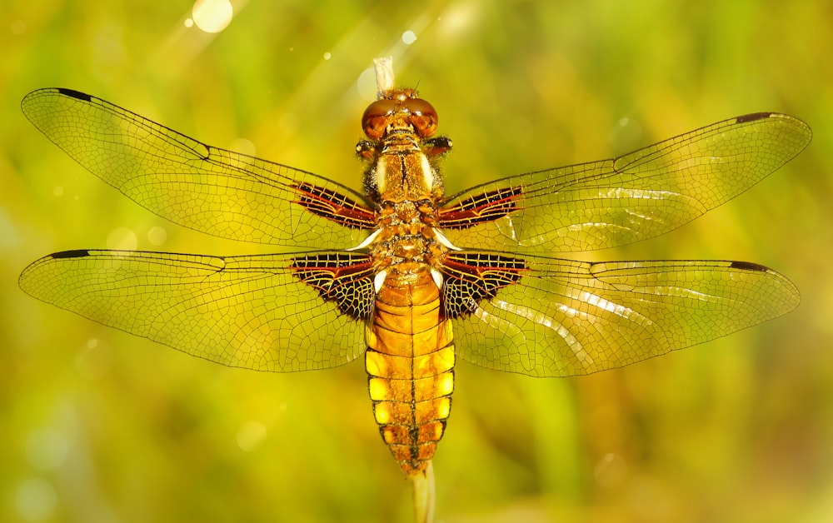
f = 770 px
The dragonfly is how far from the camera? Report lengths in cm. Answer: 7.2 cm.
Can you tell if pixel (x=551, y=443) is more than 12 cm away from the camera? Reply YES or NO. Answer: NO.
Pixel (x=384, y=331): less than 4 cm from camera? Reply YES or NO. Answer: NO.
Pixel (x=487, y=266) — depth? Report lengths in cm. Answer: 7.3 cm.
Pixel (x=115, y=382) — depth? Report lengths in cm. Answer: 8.7 cm.
